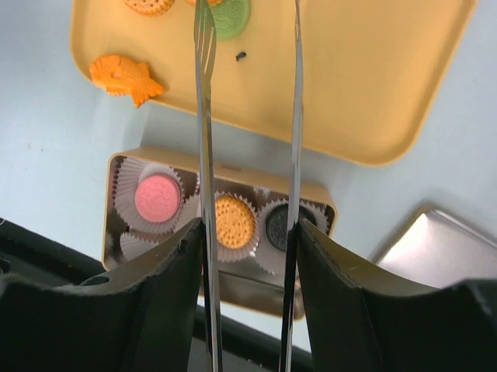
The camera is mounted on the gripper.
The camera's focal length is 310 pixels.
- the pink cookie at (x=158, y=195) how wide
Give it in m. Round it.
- 0.04 metres
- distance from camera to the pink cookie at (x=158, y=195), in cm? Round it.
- 28 centimetres
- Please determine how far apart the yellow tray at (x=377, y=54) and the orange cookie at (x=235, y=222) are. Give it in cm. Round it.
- 18 centimetres
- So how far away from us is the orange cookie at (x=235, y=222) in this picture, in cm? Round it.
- 27 centimetres
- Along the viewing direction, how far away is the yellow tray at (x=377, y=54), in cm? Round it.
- 24 centimetres
